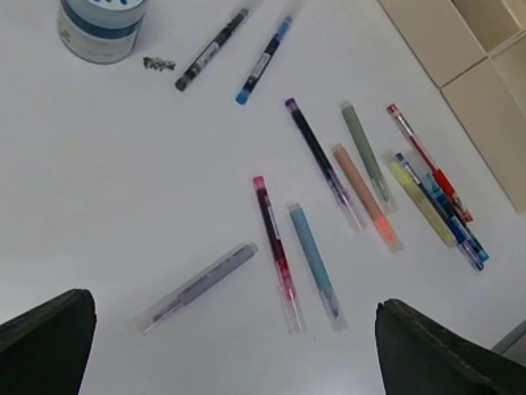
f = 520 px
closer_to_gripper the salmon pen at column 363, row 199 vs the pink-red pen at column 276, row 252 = The pink-red pen
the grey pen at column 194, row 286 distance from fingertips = 27 centimetres
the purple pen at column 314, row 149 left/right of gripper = Right
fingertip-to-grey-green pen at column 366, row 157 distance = 39 centimetres
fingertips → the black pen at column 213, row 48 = 37 centimetres
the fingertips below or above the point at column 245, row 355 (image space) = Above
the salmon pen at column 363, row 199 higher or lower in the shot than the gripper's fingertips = Higher
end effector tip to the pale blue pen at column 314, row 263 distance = 32 centimetres
